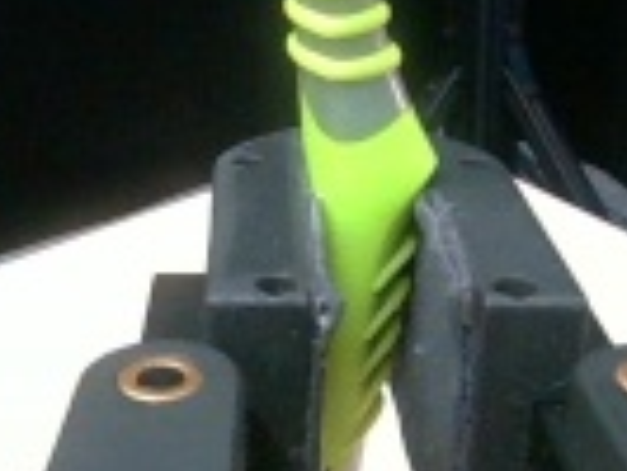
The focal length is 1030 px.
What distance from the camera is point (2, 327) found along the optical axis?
0.450 meters

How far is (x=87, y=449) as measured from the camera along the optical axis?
6.4 centimetres

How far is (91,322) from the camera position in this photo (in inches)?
17.73

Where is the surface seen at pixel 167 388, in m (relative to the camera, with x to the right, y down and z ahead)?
(-0.010, 0.011, 0.072)

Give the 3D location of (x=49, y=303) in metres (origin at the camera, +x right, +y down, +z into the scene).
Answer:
(-0.121, 0.031, 0.464)

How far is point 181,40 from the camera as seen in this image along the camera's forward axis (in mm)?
882

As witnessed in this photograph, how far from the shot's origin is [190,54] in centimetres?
89.4

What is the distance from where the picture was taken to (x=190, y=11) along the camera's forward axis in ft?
2.883

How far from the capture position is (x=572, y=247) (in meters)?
0.495

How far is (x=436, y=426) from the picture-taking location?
0.085 metres

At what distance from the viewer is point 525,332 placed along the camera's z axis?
0.251 ft

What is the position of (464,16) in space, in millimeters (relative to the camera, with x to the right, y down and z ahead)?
(179, -264, 1229)
